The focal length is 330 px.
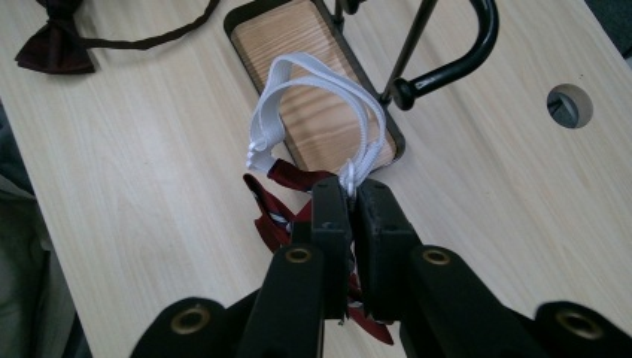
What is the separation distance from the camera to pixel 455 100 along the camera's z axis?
334 mm

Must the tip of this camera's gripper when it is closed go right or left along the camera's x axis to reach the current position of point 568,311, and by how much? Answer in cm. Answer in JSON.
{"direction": "right", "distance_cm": 3.4}

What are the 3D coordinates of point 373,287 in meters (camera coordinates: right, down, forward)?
(0.014, 0.025, 0.076)

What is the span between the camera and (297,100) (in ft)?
1.039

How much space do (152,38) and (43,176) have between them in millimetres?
167

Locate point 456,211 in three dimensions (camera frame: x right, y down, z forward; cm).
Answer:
(13.8, 3.2, 31.6)

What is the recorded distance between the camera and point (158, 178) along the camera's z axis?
0.308 meters

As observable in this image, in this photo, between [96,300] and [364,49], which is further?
[364,49]

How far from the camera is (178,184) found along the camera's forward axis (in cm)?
30.8

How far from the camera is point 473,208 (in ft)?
1.038

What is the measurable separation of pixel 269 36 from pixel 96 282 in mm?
284

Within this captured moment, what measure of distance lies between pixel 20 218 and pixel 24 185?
36 millimetres

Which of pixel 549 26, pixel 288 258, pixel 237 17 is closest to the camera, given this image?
pixel 288 258

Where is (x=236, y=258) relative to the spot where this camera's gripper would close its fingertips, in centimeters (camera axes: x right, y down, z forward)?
(-8.2, 6.7, 18.7)

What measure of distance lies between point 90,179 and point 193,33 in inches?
6.96

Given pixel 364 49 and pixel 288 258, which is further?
pixel 364 49

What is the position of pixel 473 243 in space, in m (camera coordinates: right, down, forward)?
(0.152, 0.063, 0.311)

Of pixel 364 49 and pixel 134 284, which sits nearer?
pixel 134 284

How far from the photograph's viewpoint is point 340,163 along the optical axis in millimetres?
309

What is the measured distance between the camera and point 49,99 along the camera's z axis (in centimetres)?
31.6

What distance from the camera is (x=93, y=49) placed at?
1.072ft

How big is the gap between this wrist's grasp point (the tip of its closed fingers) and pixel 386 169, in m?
0.216

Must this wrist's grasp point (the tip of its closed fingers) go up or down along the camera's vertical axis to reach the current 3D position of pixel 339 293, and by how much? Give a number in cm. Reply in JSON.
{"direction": "down", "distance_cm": 2.0}

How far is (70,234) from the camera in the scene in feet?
0.971

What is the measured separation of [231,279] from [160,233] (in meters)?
0.079

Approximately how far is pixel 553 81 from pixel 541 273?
20.1 centimetres

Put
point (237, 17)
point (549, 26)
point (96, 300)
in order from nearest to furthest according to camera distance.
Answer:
1. point (96, 300)
2. point (237, 17)
3. point (549, 26)
